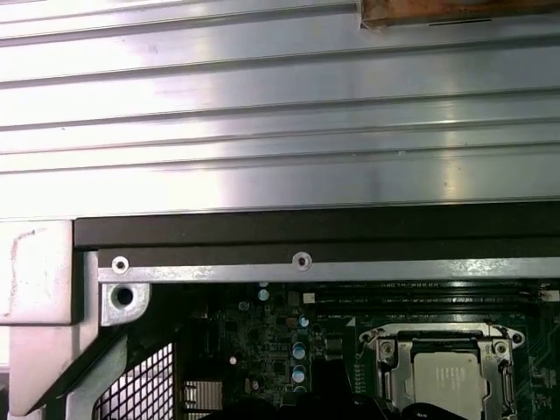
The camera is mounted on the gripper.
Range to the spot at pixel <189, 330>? about 0.226 m
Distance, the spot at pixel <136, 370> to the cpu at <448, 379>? about 0.182 m
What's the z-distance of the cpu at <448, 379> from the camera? about 0.214 m
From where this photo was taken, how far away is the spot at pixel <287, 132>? about 0.273 m
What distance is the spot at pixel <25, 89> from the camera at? about 0.295 m
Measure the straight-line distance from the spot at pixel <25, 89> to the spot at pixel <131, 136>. about 0.105 m
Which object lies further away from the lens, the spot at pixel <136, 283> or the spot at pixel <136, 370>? the spot at pixel <136, 370>
